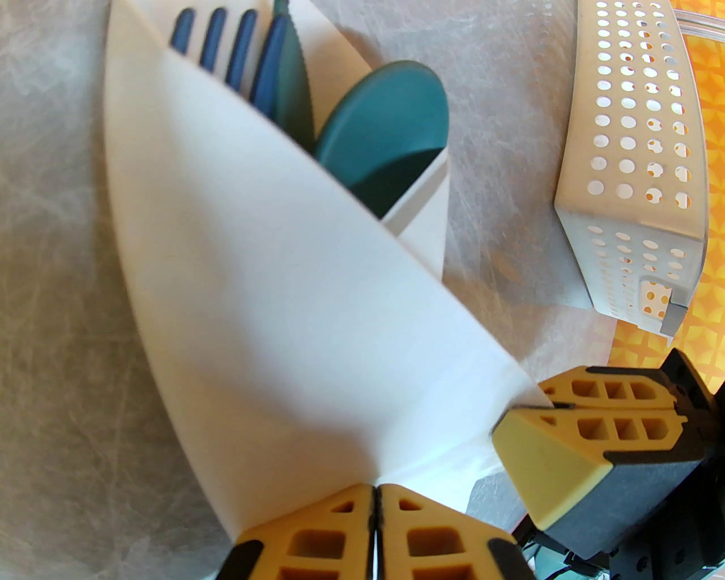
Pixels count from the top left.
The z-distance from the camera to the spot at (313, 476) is 7.4cm.
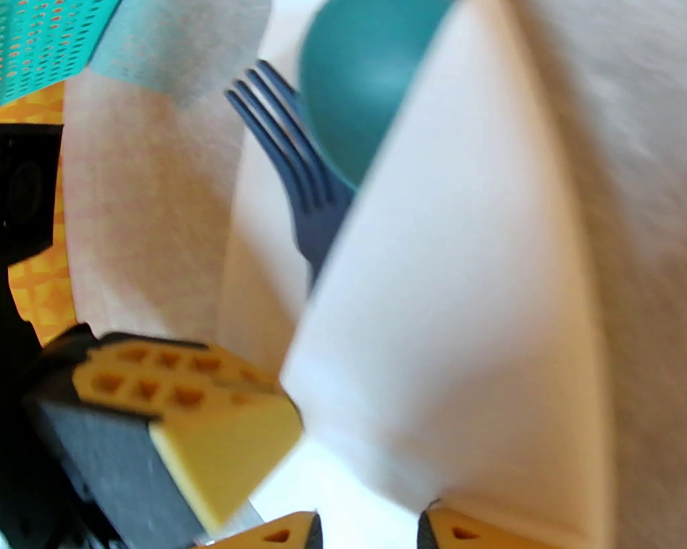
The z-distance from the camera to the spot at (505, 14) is 6.2cm.
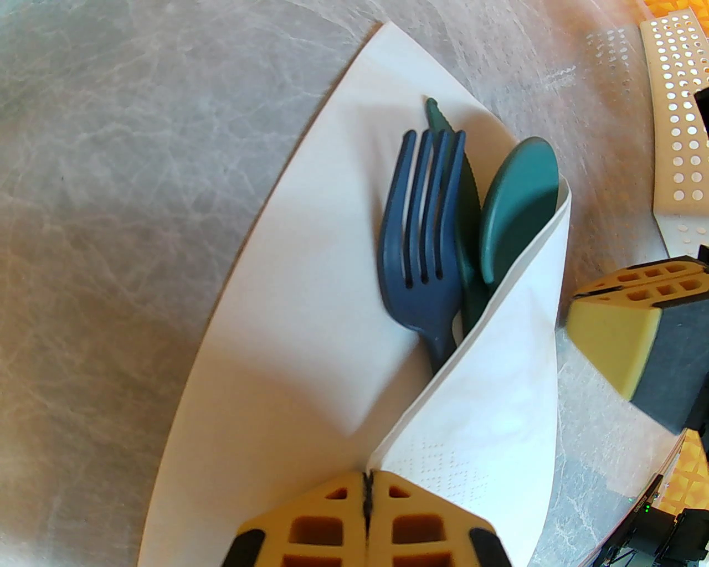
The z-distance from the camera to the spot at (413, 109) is 8.8cm.
